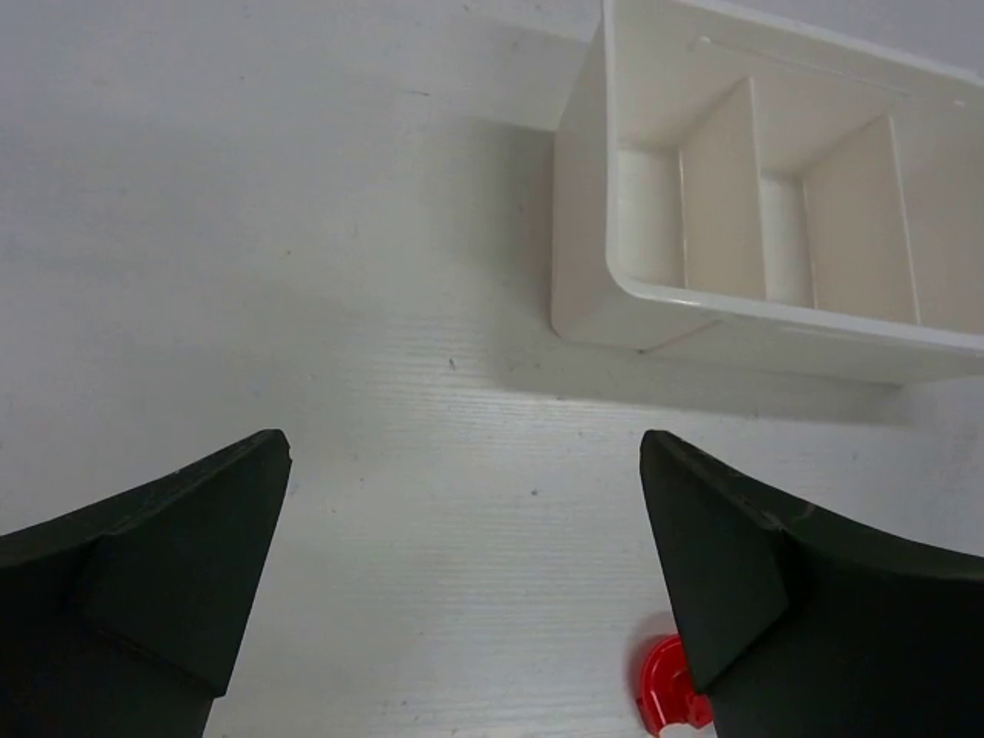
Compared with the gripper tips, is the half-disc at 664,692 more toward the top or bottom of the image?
The half-disc at 664,692 is closer to the bottom edge than the gripper tips.
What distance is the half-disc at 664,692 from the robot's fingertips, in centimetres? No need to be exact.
About 20 centimetres from the half-disc at 664,692.
